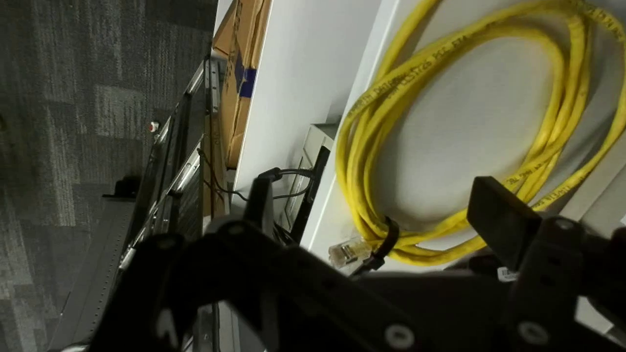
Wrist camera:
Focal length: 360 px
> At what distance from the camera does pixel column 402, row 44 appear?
18.8 centimeters
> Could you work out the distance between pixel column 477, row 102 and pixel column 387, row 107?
6.5 centimeters
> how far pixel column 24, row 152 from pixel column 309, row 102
146.6 centimeters
